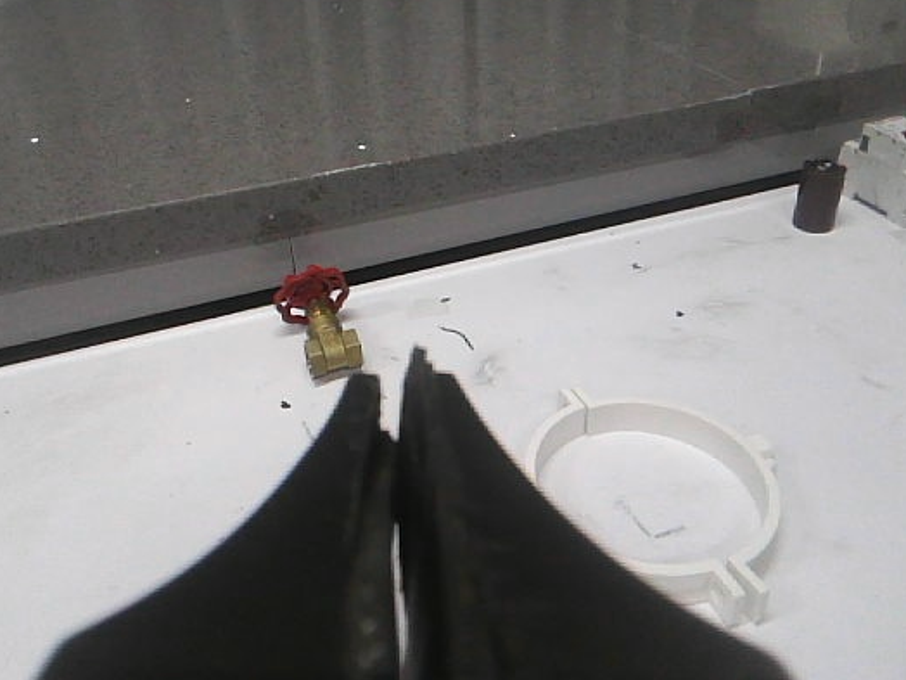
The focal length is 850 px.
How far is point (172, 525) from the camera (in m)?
0.447
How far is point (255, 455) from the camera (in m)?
0.487
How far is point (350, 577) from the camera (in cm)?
7.2
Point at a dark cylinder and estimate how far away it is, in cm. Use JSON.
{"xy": [822, 175], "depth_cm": 64.3}
